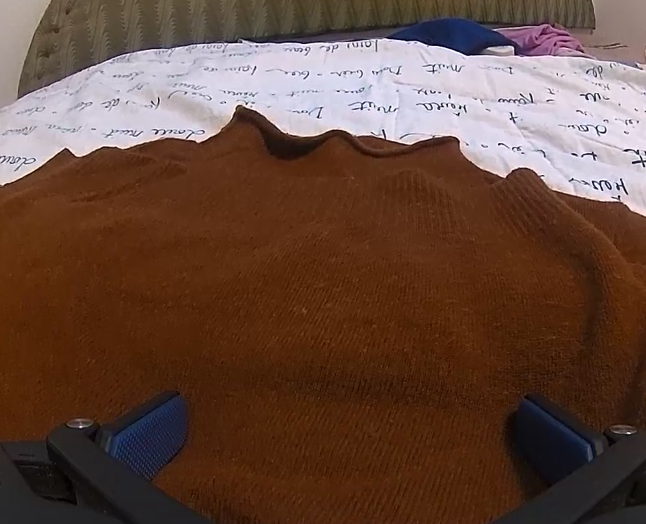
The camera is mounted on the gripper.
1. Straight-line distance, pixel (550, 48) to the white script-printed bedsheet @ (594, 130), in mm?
About 694 mm, straight-line.
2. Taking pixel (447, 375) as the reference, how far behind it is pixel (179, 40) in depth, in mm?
Around 899 mm, I think.
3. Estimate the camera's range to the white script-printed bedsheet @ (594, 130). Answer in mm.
Estimated at 375 mm.
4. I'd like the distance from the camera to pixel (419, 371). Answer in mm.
Roughly 155 mm.
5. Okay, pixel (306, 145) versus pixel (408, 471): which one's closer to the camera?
Pixel (408, 471), by the look of it.
